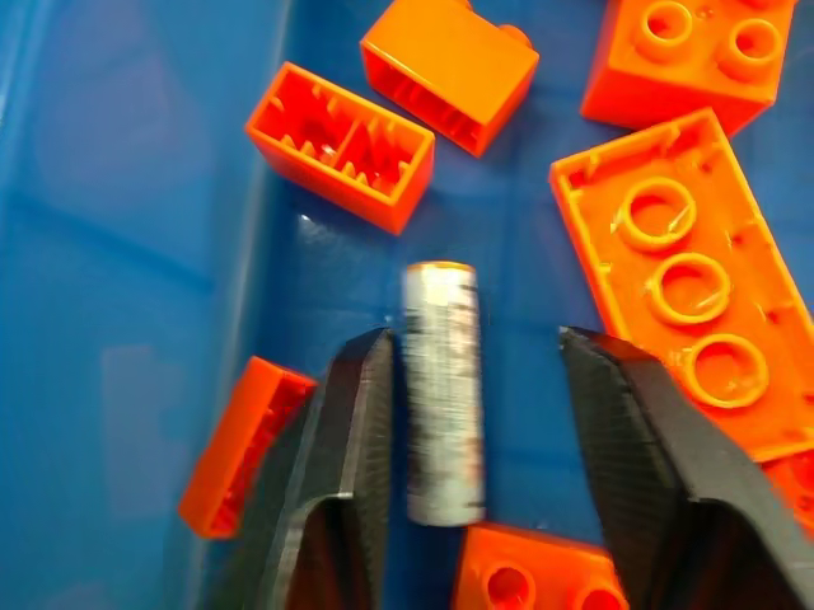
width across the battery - 0.015 m
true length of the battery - 0.052 m
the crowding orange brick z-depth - 0.100 m
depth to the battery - 0.099 m
